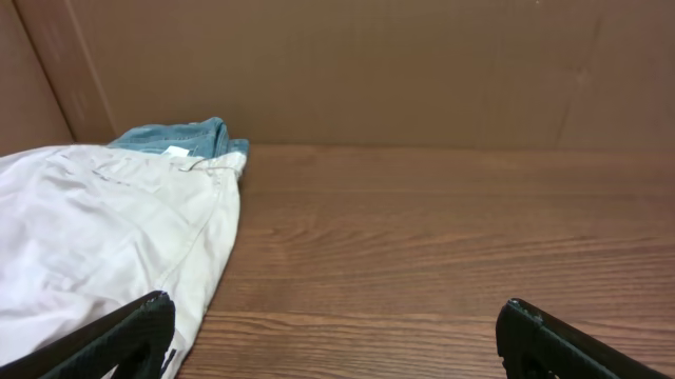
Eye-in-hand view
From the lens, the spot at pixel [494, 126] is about 0.598 m away.
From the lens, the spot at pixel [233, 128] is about 0.629 m away.
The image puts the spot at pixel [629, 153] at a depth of 0.600 m.
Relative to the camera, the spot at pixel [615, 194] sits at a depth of 0.483 m.
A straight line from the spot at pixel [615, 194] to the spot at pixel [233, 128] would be 0.617 m long.
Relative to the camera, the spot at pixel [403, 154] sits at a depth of 0.598 m.
